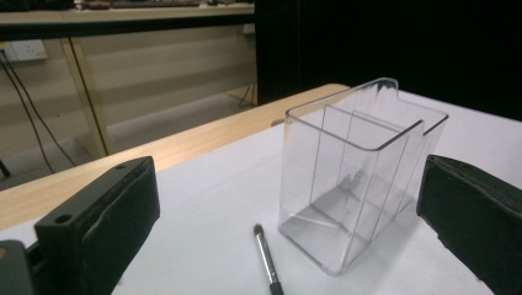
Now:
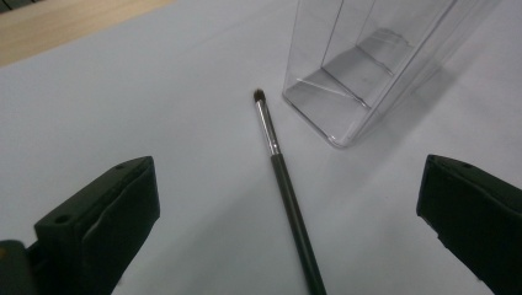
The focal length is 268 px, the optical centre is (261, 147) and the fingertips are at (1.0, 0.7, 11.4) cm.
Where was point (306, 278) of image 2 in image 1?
out of view
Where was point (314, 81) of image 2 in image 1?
[305, 216]
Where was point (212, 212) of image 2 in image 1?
out of view
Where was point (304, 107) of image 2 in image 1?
[298, 238]
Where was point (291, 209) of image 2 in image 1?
out of view
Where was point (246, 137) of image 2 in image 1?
[247, 267]
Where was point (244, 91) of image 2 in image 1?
[245, 226]
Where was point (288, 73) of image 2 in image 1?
[281, 209]
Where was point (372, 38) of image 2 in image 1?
[349, 179]
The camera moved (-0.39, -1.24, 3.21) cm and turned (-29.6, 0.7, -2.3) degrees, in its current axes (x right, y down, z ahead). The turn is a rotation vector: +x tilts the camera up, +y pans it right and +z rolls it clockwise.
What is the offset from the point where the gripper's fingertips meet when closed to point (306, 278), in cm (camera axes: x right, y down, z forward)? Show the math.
In image 1: out of view, so can't triangulate
Depth ≈ 12.9 cm
Right of the camera = (x - centre x) * depth / focal length = (306 - 261) * 12.9 / 268 = 2.2 cm
Down from the camera = (y - centre y) * depth / focal length = (278 - 147) * 12.9 / 268 = 6.3 cm
From the fingertips = (right, down, depth) - fingertips = (2.2, 6.3, 12.9) - (1.0, 0.7, 11.4) = (1.2, 5.6, 1.5) cm
Would the fingertips close on that exact spot? no
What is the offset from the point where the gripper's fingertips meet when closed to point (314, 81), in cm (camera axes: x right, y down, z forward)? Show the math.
In image 1: (305, 216)
Lens distortion: small
With the camera's turn undone = (305, 216) rotated by (29.6, -0.7, 2.3) degrees = (302, 76)
Shift in x = 302 - 314 = -12 px
Pixels from centre = 302 - 261 = 41 px
Depth = (focal length * move right - pixels from centre * move ahead) / shift = (268 * (-0.39) - 41 * 3.21) / (-12) = (-104.52 - 131.61) / (-12) = -236.13 / (-12) = 19.7 cm
Right of the camera = (x - centre x) * depth / focal length = (314 - 261) * 19.7 / 268 = 3.9 cm
Down from the camera = (y - centre y) * depth / focal length = (81 - 147) * 19.7 / 268 = -4.9 cm
From the fingertips = (right, down, depth) - fingertips = (3.9, -4.9, 19.7) - (1.0, 0.7, 11.4) = (2.9, -5.6, 8.3) cm
Would the fingertips close on that exact spot? no
